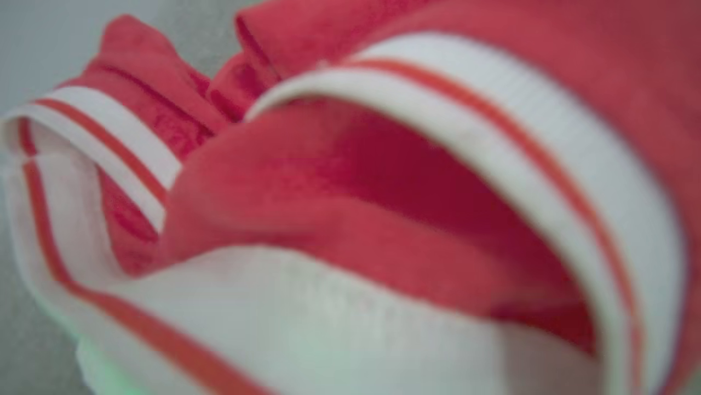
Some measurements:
How far from the camera would you say the spot at <86, 43> is?
=> roughly 22.8 centimeters
